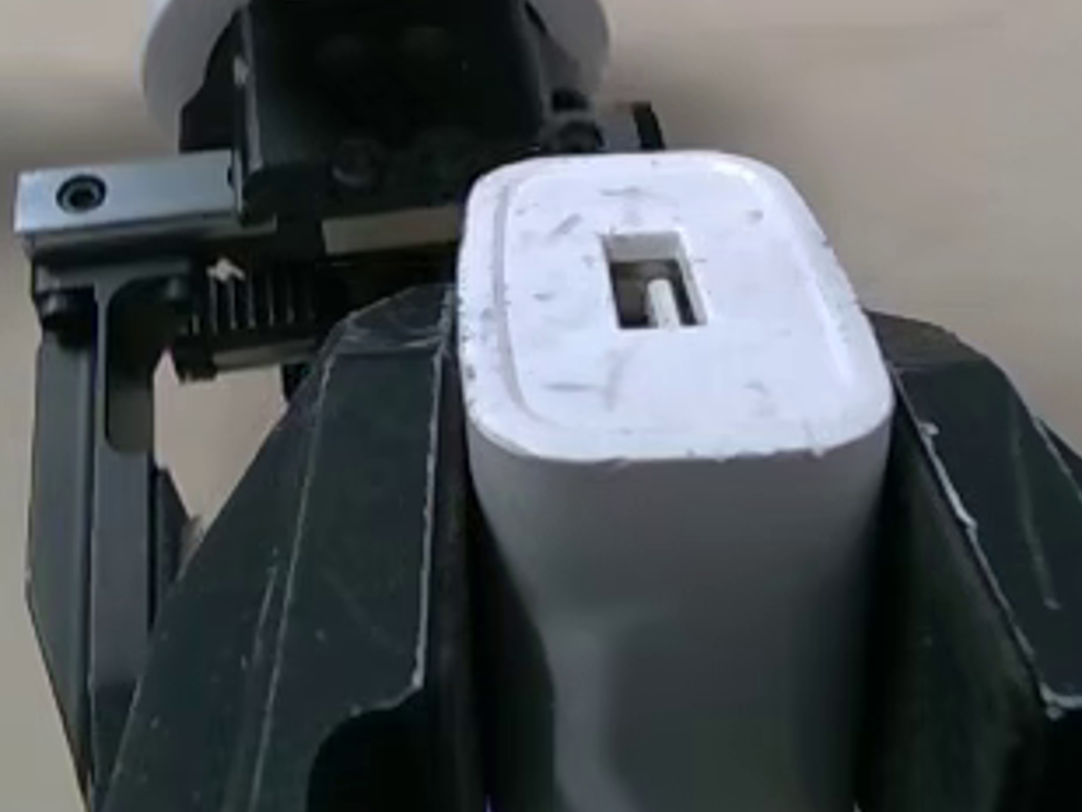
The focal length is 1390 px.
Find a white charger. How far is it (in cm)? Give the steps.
Pixel: (663, 421)
Edges: (502, 574), (863, 574)
Size in the image = 863 - 502 = 361 px
Real size: about 1.8 cm
Distance from the camera = focal length * real size / size in the image = 1390 * 1.8 / 361 = 6.9 cm
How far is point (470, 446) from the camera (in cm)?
7.0
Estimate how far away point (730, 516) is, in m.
0.067
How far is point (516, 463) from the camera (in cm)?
6.6
